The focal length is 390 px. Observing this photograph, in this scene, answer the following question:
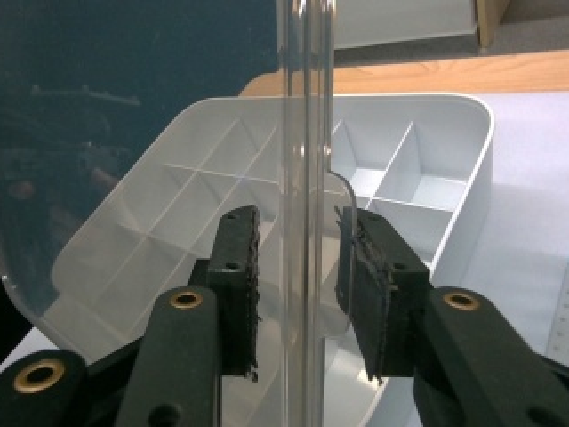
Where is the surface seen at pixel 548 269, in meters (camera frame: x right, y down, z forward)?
(0.160, 0.034, 0.242)

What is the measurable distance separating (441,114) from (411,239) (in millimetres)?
89

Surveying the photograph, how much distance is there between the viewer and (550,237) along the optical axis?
0.253 meters

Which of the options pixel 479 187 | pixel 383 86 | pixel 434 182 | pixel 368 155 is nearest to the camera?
pixel 479 187

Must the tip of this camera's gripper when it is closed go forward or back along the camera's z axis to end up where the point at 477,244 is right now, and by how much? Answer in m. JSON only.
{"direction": "forward", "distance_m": 0.157}

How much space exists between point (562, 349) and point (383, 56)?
166.0 cm

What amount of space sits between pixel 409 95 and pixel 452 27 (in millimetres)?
1309

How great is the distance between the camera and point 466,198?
20.7 cm

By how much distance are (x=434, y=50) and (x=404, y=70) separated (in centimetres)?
116.9

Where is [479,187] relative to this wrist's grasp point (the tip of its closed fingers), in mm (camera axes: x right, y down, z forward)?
(108, -21, 114)

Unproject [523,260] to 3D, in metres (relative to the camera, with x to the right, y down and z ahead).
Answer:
(0.151, 0.030, 0.251)

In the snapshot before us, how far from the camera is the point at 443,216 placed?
0.787ft

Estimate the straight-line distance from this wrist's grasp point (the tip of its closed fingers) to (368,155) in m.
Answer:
0.243

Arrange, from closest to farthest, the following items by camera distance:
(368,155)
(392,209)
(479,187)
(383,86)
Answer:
(479,187) → (392,209) → (368,155) → (383,86)

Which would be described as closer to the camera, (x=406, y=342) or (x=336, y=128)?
(x=406, y=342)

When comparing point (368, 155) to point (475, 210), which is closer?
point (475, 210)

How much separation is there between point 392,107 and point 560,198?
12.9 centimetres

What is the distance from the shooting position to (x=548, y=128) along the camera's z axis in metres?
0.307

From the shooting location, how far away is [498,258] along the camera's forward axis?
10.17 inches

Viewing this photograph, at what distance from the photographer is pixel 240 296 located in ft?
0.251

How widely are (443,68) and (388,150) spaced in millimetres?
178

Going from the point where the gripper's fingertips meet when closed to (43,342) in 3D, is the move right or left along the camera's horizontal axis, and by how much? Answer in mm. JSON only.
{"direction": "left", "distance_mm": 262}

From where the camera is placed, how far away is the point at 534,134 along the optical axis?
308mm

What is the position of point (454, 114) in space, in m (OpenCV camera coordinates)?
(0.114, -0.067, 0.266)

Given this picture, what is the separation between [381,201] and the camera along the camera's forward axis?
0.841ft

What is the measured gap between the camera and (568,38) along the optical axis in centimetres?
121.2
